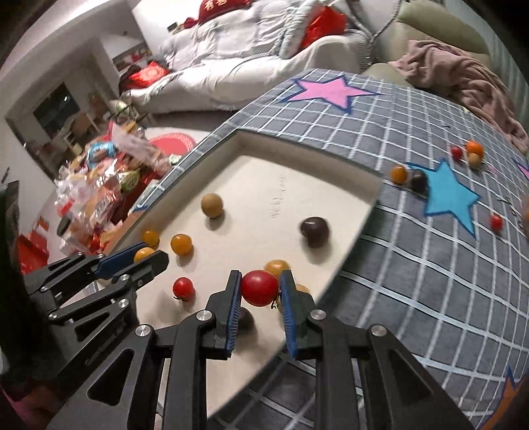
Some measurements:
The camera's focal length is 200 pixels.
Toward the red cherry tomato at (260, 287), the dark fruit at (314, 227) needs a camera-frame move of 4.7 cm to the left, 3.5 cm down and 5.2 cm back.
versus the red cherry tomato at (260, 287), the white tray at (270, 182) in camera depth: farther
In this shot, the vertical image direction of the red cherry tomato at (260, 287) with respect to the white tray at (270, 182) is down.
